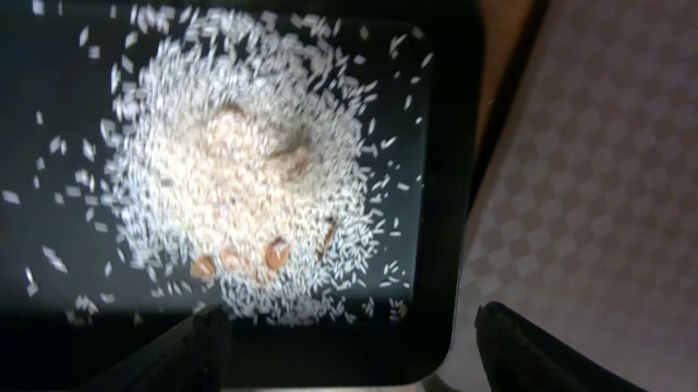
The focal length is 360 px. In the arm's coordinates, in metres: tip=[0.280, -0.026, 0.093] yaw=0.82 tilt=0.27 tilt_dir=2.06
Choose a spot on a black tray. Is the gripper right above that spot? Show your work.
Black tray: pixel (376, 353)
Spot straight below the gripper: (333, 223)
Error right in the image ≈ 0.023 m
Error up in the image ≈ -0.069 m
Image right, in the arm's axes = (cos(yaw), sin(yaw)) = (cos(0.82), sin(0.82)) = (0.682, 0.731)
Image up, in the arm's axes = (-sin(yaw), cos(yaw)) = (-0.731, 0.682)
Move = error right * image right + error up * image up = 0.023 * (0.682, 0.731) + (-0.069) * (-0.731, 0.682) = (0.066, -0.030) m
Goal = tip + move = (0.280, -0.026) + (0.066, -0.030) = (0.346, -0.056) m
Length of the move = sqrt(0.066^2 + (-0.030)^2) = 0.072 m
Lined up (within 0.02 m)? 0.072 >= 0.02, so no
